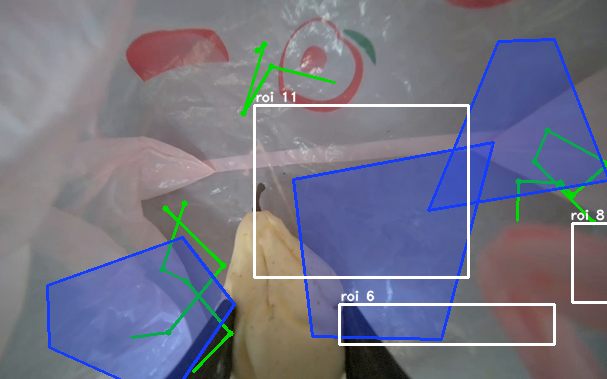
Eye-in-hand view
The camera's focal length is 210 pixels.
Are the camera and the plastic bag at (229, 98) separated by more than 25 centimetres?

no

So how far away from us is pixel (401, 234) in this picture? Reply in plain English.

Estimated at 13.6 centimetres.

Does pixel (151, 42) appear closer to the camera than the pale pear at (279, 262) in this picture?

no

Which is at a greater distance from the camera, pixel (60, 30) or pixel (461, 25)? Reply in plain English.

Probably pixel (60, 30).

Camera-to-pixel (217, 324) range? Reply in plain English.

About 7.7 centimetres from the camera.

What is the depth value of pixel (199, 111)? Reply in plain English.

Roughly 14.5 centimetres from the viewpoint.

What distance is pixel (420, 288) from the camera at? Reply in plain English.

Roughly 13.7 centimetres.

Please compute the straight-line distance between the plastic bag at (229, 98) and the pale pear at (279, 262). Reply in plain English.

About 10.7 centimetres apart.

